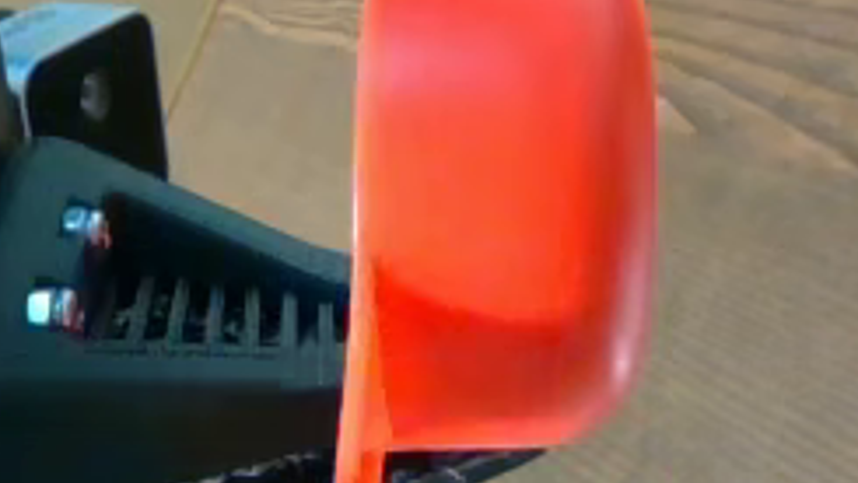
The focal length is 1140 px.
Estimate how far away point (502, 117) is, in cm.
9.6
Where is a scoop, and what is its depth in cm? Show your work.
Position in the image: (502, 131)
Endpoints: (354, 257), (648, 274)
Span in the image = √((648 - 354)² + (274 - 257)²) = 294 px
Actual span ≈ 2.6 cm
Distance = focal length × actual span / span in the image = 1140 × 2.6 / 294 = 10.1 cm
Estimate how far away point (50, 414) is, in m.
0.116
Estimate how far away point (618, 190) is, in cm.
9.7
